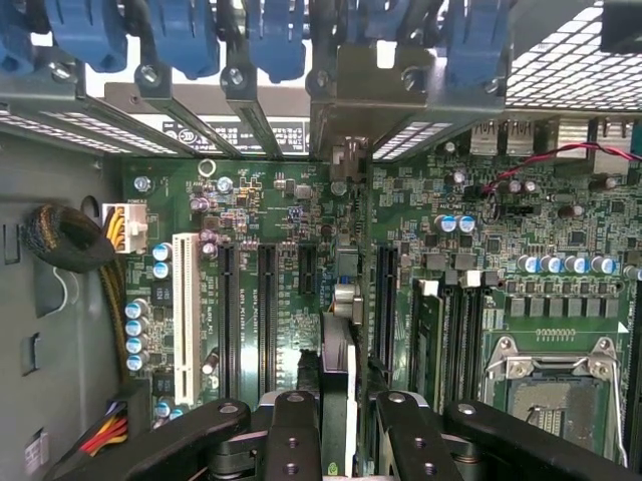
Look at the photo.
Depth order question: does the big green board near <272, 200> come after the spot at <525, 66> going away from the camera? Yes
